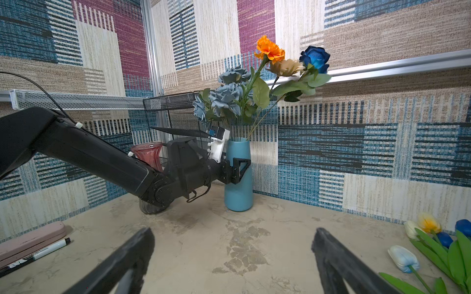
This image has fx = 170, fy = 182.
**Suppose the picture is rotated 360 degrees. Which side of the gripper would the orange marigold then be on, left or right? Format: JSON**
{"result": "right"}

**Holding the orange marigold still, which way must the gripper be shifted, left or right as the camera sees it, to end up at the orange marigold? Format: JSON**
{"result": "right"}

